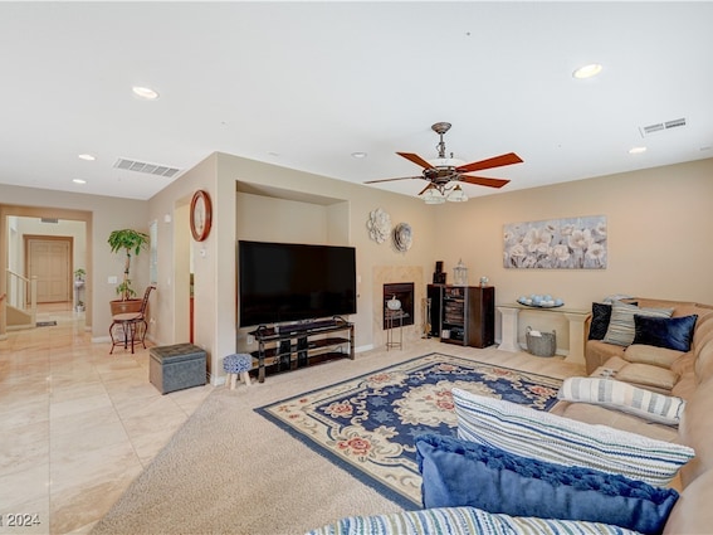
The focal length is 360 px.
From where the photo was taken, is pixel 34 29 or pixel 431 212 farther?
pixel 431 212

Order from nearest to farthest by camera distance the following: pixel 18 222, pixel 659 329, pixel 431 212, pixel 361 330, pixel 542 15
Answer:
pixel 542 15 < pixel 659 329 < pixel 361 330 < pixel 431 212 < pixel 18 222

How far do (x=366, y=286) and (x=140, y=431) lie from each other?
11.3 ft

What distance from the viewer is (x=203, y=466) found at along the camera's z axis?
7.97ft

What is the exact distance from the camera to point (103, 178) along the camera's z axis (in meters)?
5.26

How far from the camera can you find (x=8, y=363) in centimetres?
500

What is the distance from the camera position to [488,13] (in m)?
1.80

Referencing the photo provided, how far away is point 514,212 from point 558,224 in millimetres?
726

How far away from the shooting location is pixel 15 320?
24.6ft

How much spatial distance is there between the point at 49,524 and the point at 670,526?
271 cm

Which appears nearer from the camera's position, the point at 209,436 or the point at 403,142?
the point at 209,436

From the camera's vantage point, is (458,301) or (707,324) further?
(458,301)

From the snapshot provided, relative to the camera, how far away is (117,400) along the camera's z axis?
3.63 metres

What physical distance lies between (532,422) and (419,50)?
6.84 feet

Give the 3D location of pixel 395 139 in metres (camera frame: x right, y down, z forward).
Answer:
(0.40, -1.28, 3.54)

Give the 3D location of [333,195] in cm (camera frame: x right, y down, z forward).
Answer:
(-32, -104, 518)

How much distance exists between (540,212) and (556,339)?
1.99 meters

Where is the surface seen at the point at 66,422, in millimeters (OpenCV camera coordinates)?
(-2472, 1320, 3147)

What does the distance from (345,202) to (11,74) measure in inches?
144

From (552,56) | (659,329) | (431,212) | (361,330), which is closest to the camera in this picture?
(552,56)

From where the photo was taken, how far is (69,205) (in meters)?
6.22

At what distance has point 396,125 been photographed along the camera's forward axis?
126 inches

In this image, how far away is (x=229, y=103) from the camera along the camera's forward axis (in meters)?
2.87
